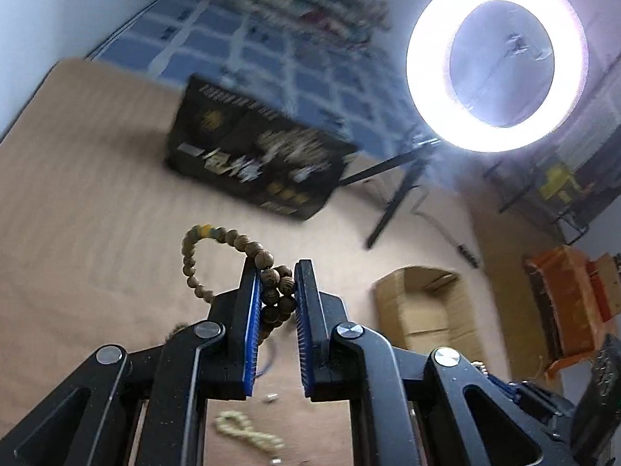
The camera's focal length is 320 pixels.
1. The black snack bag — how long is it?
around 231mm
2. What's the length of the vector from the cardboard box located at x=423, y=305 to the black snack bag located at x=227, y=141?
around 400mm
